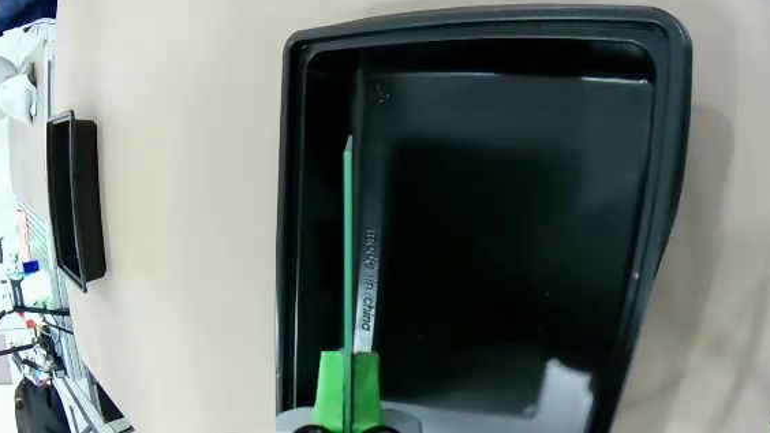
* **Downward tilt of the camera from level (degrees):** 49
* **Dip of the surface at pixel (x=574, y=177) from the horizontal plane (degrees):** 1
